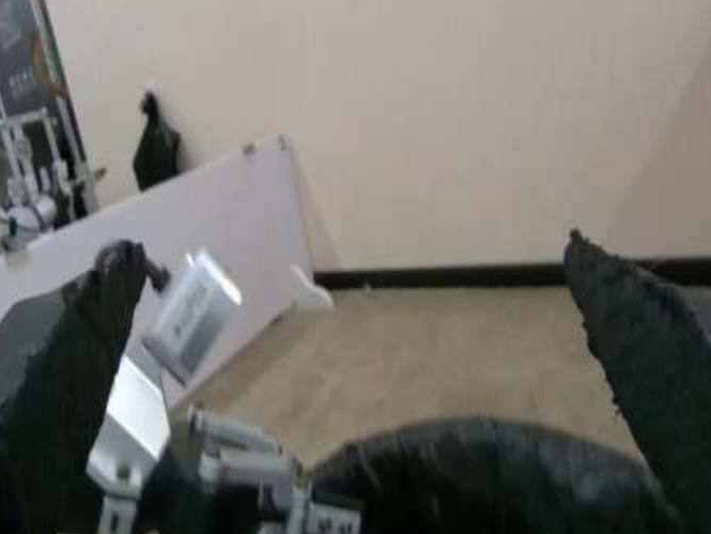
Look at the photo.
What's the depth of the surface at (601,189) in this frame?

I'd say 1.22m.

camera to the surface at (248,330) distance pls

I'd say 1.47m.

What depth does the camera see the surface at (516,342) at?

Its depth is about 1.14m.

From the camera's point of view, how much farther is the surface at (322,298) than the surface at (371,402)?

About 0.49m.

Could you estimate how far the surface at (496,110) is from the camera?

It's roughly 1.28m from the lens.

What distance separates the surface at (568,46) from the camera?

The camera is 1.16m from the surface at (568,46).

